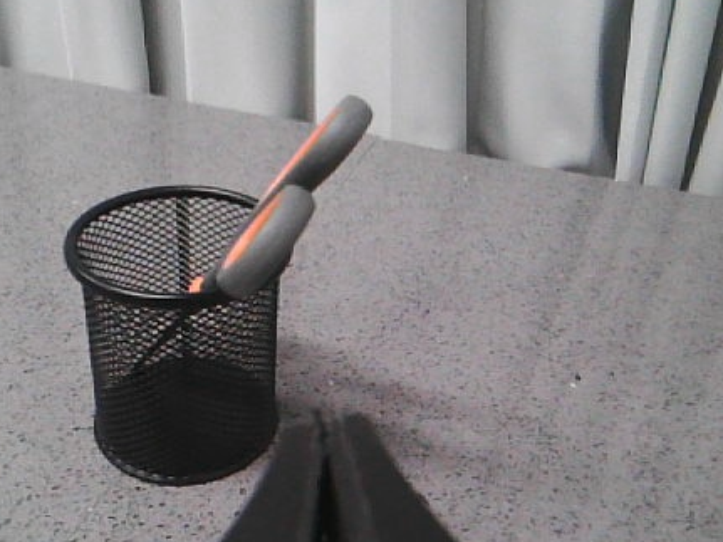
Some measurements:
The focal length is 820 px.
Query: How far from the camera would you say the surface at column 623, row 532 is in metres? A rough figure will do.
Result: 0.34 m.
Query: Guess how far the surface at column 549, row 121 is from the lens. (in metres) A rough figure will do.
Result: 0.67 m.
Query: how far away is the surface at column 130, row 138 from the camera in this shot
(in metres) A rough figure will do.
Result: 0.64 m.
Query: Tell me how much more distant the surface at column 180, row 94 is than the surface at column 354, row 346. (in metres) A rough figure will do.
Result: 0.30 m.
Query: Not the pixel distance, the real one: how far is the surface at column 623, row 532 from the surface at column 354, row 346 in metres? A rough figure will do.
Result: 0.16 m.
